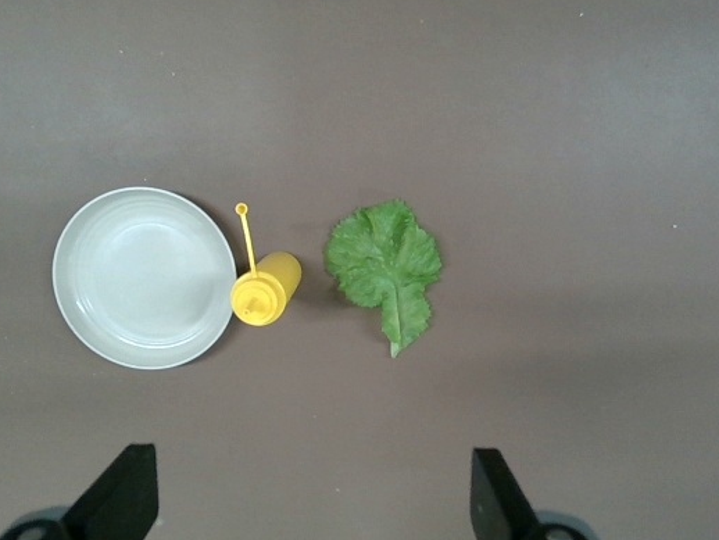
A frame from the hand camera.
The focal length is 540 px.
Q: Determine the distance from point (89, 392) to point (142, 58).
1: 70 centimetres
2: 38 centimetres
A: 2: 38 centimetres
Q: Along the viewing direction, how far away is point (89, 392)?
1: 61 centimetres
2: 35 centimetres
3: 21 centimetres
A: 1: 61 centimetres
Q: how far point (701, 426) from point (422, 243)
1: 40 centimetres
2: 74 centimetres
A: 1: 40 centimetres
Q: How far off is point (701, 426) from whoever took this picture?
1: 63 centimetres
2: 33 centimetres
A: 1: 63 centimetres
